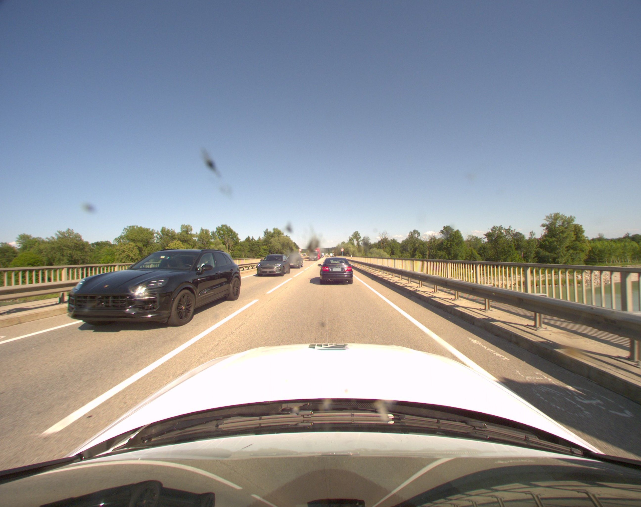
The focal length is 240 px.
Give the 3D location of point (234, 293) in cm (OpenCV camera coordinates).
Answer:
(-304, 136, 808)

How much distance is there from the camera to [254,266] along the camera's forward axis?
2853cm

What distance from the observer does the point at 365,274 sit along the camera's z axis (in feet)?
63.3

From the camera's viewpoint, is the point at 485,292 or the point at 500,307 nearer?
the point at 485,292

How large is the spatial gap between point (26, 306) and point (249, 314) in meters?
6.12

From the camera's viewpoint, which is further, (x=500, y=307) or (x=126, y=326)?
(x=500, y=307)

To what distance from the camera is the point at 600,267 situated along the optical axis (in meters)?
4.20

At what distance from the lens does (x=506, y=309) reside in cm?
571

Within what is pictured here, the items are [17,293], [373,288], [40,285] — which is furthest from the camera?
[373,288]

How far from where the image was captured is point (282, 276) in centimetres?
1748

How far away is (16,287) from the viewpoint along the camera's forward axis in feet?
18.0

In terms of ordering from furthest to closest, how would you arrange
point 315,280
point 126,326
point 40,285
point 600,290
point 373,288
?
point 315,280 → point 373,288 → point 40,285 → point 126,326 → point 600,290

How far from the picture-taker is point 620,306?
3921 mm

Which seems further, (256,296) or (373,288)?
(373,288)

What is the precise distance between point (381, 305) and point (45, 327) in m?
8.02

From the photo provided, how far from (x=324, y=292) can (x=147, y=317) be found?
6.40 meters

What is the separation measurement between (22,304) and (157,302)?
551 cm

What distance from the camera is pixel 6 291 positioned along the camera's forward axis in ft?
17.5

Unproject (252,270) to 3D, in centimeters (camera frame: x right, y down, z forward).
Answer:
(-691, 170, 2295)

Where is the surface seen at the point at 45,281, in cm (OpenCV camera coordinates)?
(-847, 87, 726)

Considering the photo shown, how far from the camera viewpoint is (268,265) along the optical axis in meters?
16.8

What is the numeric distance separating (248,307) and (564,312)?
269 inches

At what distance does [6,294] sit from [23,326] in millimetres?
843
